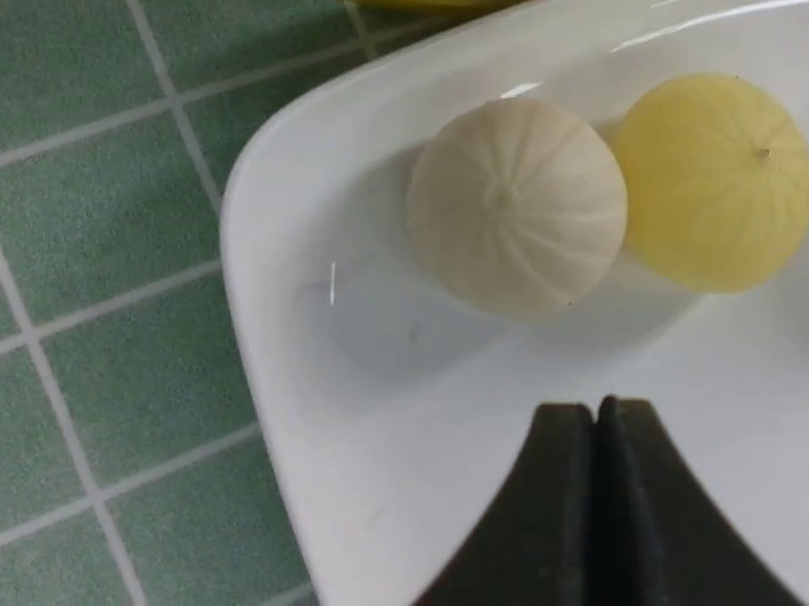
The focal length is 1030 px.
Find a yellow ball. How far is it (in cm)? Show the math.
Location: (710, 148)
Edges: (702, 74), (729, 292)
Apparent span = sqrt((729 - 702)^2 + (292 - 74)^2) = 220 px
Actual span ≈ 5.3 cm
Distance from the camera = focal length * actual span / apparent span = 1030 * 5.3 / 220 = 24.8 cm
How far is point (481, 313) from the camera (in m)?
0.255
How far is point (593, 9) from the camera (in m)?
0.259
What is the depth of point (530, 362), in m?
0.258
